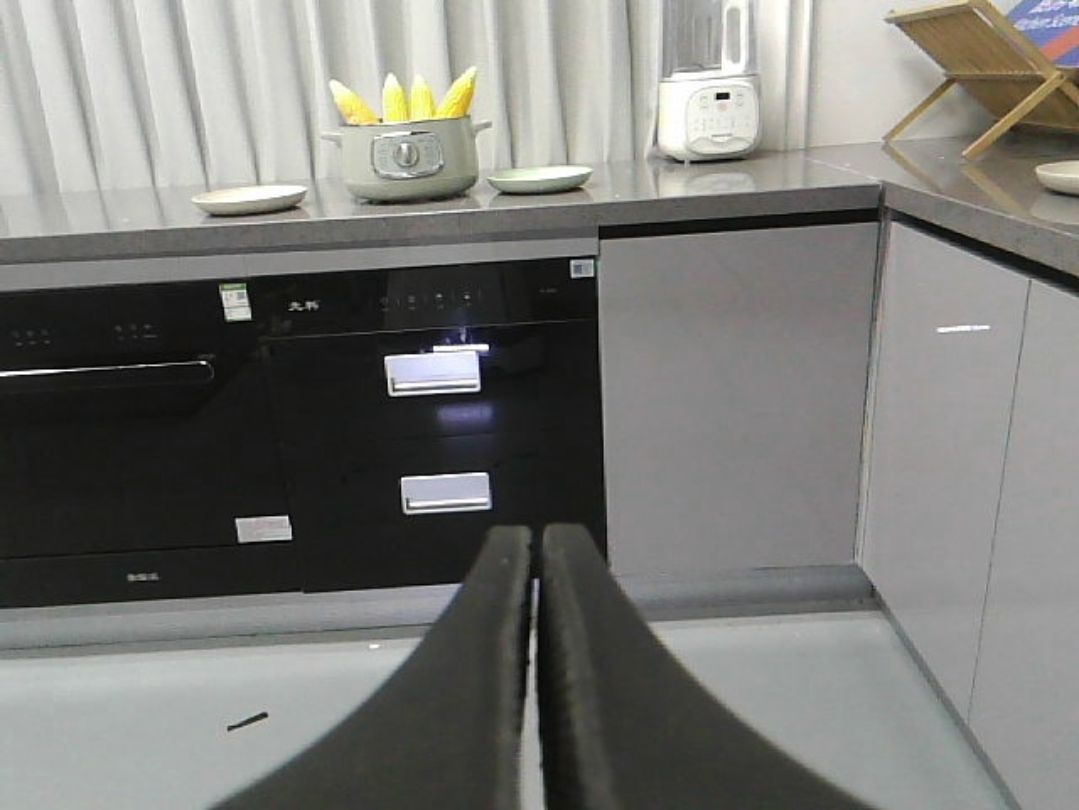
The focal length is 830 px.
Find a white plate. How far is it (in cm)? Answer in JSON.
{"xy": [248, 198], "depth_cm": 150.5}
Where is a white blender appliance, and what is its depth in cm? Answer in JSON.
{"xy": [710, 91], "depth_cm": 170.4}
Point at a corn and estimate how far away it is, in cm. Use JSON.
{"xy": [456, 105], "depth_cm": 148.7}
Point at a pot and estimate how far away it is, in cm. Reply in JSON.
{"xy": [407, 159], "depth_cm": 141.7}
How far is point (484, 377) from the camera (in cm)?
147.5
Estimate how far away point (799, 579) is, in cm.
163.3
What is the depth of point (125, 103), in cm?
192.1
